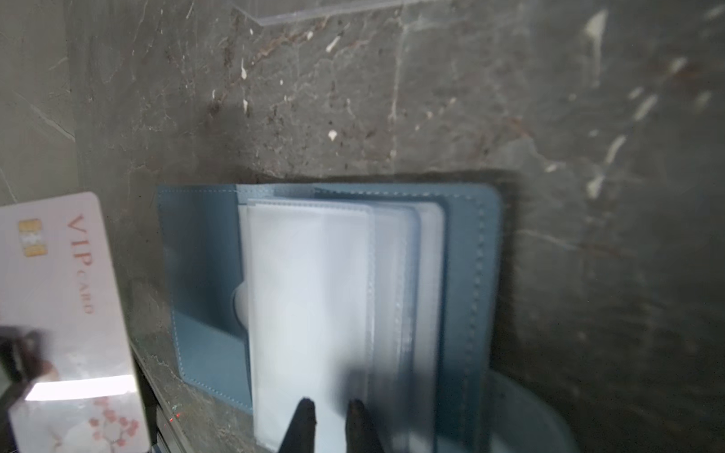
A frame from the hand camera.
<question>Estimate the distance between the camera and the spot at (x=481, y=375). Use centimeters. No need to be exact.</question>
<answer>7</answer>
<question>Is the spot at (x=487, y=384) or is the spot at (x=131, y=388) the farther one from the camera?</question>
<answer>spot at (x=131, y=388)</answer>
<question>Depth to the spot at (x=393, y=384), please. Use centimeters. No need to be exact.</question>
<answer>8</answer>
